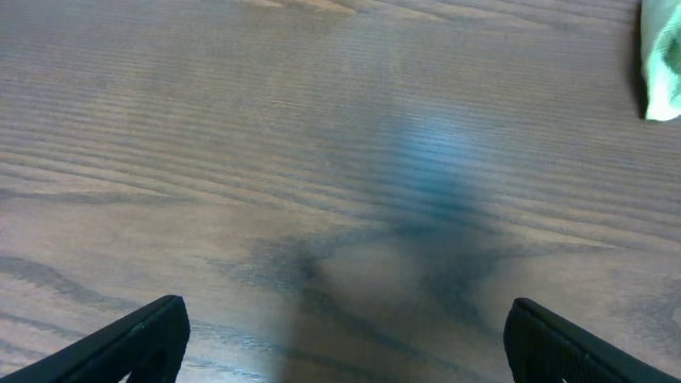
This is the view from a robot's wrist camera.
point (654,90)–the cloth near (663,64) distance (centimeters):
2.5
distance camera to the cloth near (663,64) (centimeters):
24.5
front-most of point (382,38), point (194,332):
point (194,332)
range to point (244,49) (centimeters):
27.0
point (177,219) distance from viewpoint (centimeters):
21.1
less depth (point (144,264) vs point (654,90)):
point (144,264)
